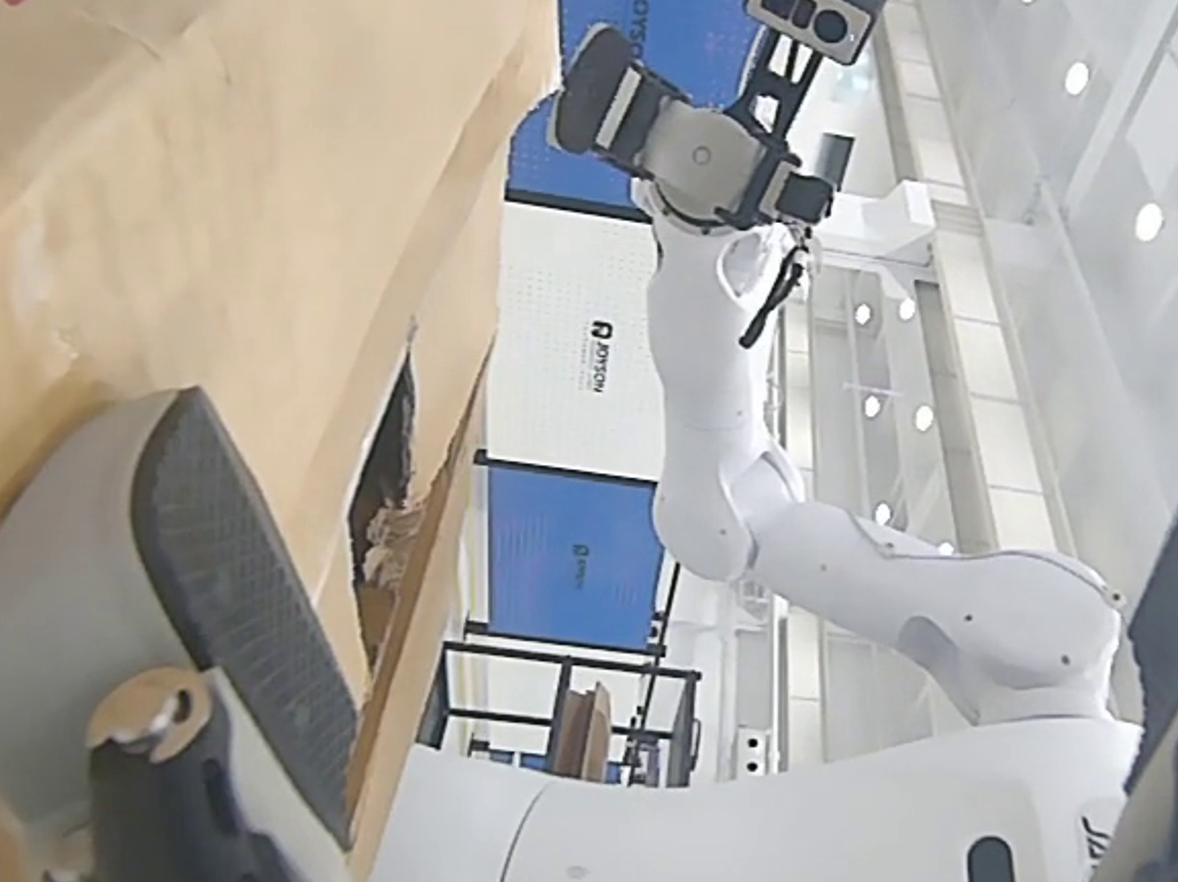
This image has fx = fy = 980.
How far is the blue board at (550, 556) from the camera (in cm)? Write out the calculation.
Physical span ≈ 77.5 cm
Endpoints: (491, 549), (659, 570)
Apparent span = √((659 - 491)² + (570 - 549)²) = 169 px
Depth = focal length · physical span / apparent span = 980 · 77.5 / 169 = 449.4 cm
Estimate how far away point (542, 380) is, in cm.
411.0
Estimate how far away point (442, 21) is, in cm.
19.8
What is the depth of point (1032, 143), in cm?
678.5
